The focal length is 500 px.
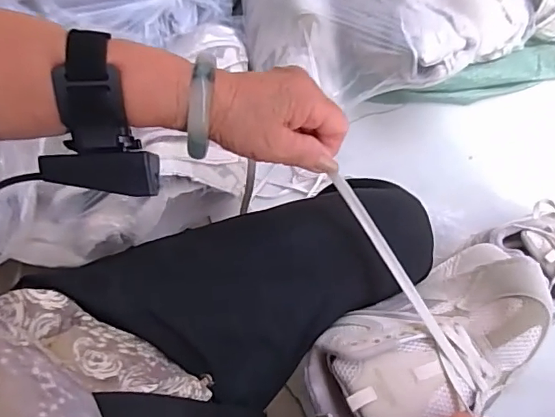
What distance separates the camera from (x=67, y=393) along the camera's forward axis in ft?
0.746

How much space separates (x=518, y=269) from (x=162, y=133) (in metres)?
0.528

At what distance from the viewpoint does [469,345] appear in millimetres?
365

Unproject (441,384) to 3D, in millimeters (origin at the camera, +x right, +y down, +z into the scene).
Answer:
(121, 130, 350)

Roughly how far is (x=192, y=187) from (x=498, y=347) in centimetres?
48.7

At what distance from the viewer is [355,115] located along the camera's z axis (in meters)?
0.946

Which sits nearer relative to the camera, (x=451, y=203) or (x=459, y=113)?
(x=451, y=203)

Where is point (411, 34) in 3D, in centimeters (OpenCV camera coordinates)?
(20.4, -25.8, 78.8)

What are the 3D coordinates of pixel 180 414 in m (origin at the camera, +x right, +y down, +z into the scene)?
(-0.059, 0.128, 0.301)

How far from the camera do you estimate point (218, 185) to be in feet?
2.495

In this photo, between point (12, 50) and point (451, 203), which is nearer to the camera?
point (12, 50)

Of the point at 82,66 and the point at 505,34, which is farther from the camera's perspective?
the point at 505,34

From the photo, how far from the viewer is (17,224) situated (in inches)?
27.04

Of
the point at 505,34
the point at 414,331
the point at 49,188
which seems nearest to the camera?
the point at 414,331

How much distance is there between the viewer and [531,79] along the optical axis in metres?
0.932

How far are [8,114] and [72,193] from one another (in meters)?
0.441

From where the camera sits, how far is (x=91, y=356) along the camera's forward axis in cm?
29.9

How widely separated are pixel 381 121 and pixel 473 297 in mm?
602

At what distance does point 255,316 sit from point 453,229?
18.55 inches

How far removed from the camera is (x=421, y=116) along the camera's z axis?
93.6 centimetres

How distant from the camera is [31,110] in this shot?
304mm

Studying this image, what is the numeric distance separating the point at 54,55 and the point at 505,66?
2.732ft

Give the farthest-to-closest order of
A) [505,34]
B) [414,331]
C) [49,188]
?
[505,34] → [49,188] → [414,331]
